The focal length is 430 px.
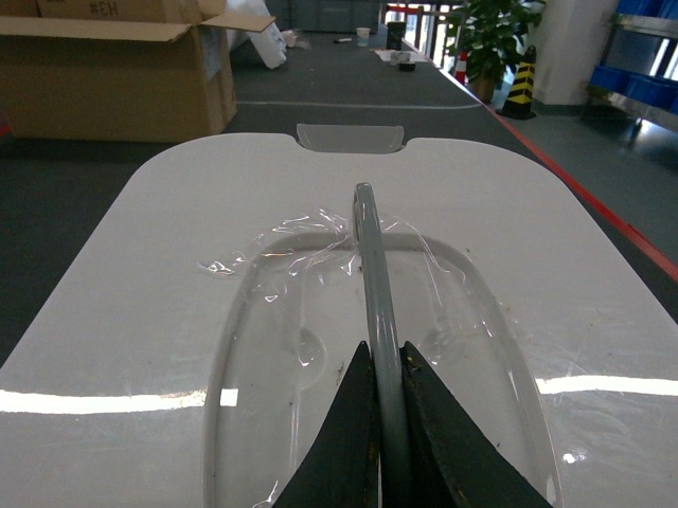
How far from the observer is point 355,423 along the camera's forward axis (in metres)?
0.073

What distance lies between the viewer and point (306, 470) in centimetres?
6.5

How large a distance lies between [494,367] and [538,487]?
0.037 meters

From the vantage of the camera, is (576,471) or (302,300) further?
(302,300)

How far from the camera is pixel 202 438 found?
0.118 metres

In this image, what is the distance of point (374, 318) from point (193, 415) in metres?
0.063

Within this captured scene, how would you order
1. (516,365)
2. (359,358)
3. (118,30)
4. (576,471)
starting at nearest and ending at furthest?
(359,358) → (576,471) → (516,365) → (118,30)

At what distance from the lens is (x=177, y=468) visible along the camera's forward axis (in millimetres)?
111

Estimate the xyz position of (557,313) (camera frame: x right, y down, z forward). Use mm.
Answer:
(79, 19, 158)

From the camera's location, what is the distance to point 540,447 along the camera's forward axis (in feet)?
0.389

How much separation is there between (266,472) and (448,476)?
6.8 centimetres

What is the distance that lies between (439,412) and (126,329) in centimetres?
11.5

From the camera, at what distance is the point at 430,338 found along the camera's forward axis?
0.483 ft

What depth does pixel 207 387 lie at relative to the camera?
0.423 ft

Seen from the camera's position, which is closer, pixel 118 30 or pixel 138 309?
pixel 138 309

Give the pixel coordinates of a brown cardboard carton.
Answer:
(118,74)

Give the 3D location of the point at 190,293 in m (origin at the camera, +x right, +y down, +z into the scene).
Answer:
(-0.059, 0.011, 0.159)

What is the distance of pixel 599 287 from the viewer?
0.171 metres
